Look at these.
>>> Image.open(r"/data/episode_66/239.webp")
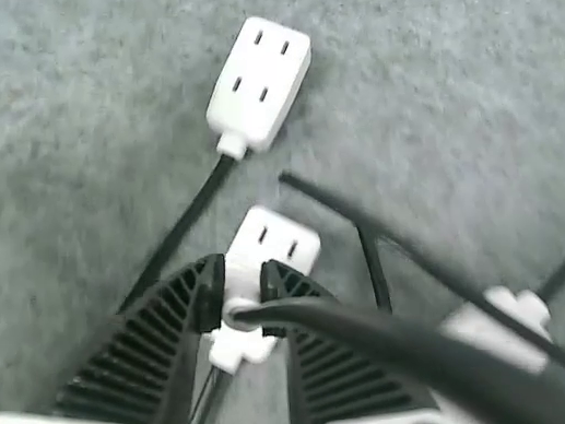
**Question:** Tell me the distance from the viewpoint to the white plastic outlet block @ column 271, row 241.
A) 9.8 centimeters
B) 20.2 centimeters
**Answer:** B)

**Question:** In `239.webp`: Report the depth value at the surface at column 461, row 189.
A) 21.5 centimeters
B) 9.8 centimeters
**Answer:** A)

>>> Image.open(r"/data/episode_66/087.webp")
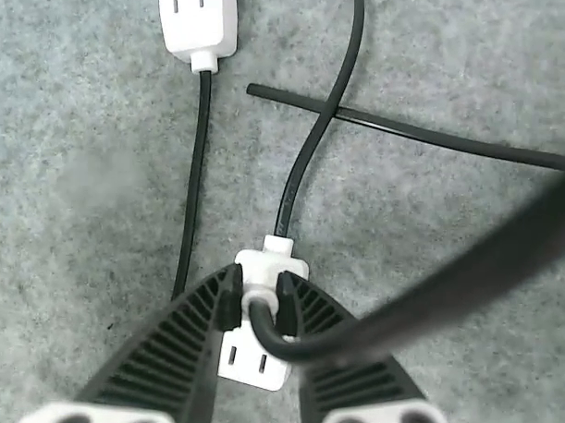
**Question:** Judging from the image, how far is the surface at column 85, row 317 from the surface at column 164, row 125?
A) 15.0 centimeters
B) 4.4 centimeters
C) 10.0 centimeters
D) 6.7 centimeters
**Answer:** C)

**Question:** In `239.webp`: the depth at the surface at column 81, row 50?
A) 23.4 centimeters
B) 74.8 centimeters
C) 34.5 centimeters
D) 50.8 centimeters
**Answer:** A)

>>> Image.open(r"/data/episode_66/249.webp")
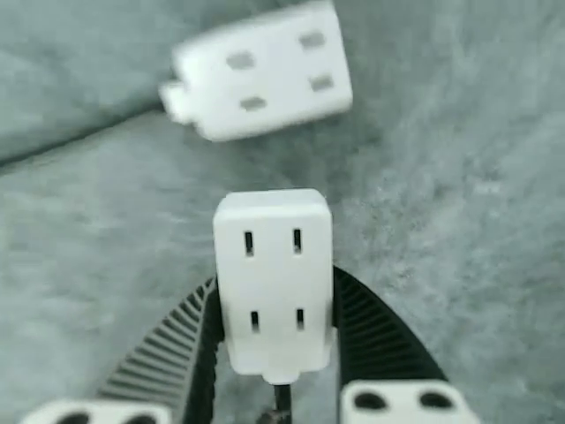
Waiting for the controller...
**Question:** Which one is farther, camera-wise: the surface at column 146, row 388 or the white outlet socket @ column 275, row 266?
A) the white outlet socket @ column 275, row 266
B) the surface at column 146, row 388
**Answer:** A)

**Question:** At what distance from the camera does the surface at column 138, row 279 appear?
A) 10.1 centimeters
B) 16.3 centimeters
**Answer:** B)

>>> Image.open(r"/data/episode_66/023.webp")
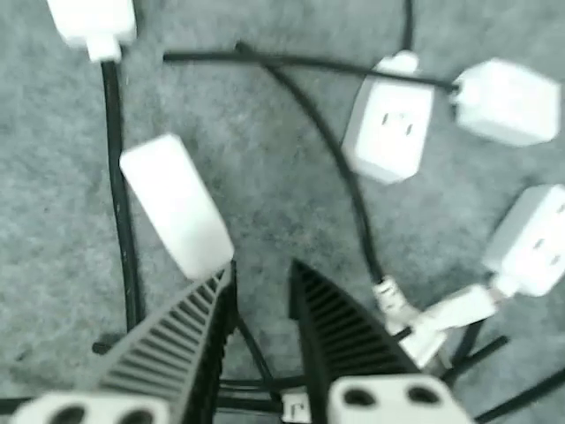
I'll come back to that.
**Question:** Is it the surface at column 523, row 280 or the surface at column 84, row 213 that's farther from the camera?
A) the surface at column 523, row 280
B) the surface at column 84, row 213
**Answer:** A)

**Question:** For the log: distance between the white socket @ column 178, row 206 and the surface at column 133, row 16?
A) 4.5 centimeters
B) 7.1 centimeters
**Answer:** B)

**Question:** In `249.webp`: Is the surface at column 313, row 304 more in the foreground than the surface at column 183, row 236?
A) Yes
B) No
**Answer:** A)

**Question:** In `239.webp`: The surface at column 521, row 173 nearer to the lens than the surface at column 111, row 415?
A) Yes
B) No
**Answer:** B)

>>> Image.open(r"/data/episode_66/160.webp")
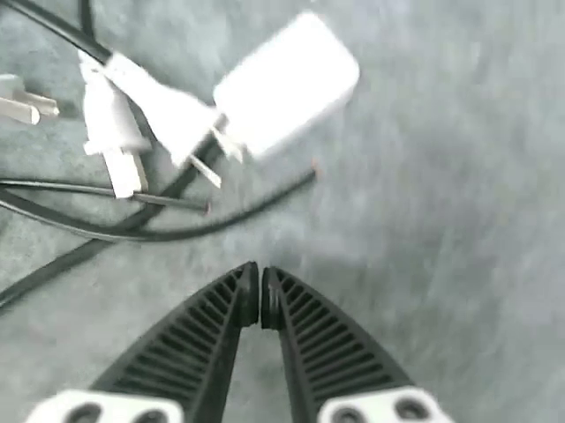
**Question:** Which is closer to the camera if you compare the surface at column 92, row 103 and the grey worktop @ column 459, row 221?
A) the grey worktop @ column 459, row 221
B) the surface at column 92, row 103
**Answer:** B)

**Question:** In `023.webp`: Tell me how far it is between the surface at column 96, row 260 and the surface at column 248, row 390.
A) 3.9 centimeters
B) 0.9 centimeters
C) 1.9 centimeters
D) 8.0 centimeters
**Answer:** D)

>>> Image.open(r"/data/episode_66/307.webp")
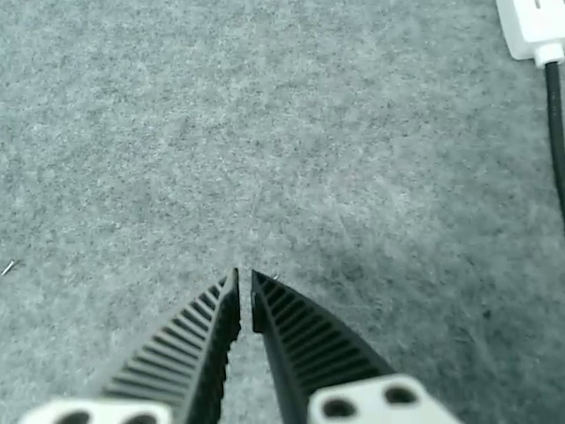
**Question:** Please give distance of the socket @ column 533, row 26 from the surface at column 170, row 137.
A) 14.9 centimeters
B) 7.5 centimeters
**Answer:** A)

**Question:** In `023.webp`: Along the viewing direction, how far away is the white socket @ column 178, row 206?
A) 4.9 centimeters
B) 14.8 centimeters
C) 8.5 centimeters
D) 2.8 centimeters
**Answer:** B)

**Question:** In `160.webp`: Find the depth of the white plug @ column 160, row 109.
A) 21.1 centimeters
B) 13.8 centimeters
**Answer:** B)

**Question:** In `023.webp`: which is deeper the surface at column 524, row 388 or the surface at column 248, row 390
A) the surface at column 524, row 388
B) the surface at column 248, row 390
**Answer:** A)

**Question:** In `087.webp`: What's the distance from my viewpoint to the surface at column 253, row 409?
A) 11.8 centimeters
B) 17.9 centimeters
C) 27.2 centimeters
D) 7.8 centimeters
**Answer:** B)

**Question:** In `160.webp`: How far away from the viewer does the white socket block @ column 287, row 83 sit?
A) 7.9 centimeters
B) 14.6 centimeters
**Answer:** B)

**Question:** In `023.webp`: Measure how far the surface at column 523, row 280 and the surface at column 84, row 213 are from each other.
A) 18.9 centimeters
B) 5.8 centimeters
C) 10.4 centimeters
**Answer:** A)

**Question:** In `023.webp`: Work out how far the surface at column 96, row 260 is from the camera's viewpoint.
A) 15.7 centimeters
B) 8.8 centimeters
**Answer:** A)

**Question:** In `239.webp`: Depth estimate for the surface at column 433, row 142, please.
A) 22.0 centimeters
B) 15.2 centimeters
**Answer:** A)

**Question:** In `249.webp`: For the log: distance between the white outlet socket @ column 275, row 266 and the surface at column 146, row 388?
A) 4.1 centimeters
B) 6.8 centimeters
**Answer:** A)

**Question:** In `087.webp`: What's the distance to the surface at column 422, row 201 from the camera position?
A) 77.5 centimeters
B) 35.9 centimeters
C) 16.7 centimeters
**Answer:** C)

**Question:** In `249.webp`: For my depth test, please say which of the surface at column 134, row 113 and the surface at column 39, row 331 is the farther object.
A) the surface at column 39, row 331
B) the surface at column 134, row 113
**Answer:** A)

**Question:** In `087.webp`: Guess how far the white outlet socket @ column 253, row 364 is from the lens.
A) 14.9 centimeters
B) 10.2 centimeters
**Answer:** A)

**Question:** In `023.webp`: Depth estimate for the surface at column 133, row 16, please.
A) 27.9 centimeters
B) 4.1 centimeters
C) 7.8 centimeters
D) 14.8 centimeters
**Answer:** D)

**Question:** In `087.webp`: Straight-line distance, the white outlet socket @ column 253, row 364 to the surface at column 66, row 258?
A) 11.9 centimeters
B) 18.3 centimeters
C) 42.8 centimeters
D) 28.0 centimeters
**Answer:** A)

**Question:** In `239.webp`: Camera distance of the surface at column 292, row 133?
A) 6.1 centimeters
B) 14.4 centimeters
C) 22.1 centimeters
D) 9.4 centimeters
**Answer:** C)

